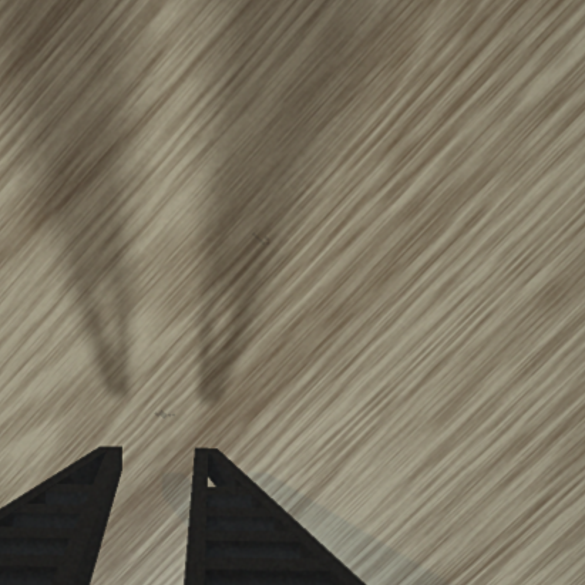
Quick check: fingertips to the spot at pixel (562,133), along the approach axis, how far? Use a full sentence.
Along the tool axis, the spot at pixel (562,133) sits beyond the tool tip by 6 mm.
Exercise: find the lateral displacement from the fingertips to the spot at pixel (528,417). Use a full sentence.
The left/right displacement of the spot at pixel (528,417) relative to the tool tip is 72 mm right.
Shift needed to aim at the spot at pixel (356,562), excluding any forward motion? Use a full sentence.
The in-plane displacement between the gripper axis and the spot at pixel (356,562) amounts to 40 mm right and 26 mm down.
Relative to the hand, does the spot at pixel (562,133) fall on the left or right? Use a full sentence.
The spot at pixel (562,133) is positioned to the gripper's right.
